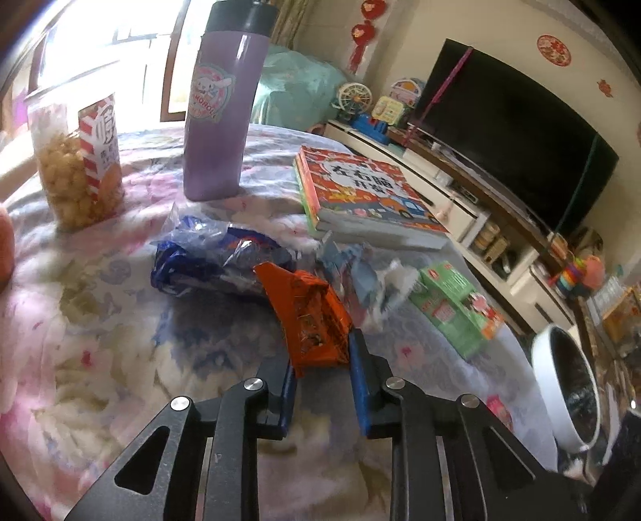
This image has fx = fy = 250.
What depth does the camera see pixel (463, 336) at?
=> approx. 172 millimetres
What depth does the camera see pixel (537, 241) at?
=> approx. 842 millimetres
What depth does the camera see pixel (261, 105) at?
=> approx. 1078 millimetres
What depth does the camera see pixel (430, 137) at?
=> approx. 1150 millimetres
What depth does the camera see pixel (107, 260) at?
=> approx. 135 millimetres
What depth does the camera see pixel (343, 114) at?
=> approx. 1331 millimetres
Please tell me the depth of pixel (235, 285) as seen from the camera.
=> approx. 127 millimetres
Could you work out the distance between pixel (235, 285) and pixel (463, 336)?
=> approx. 167 millimetres
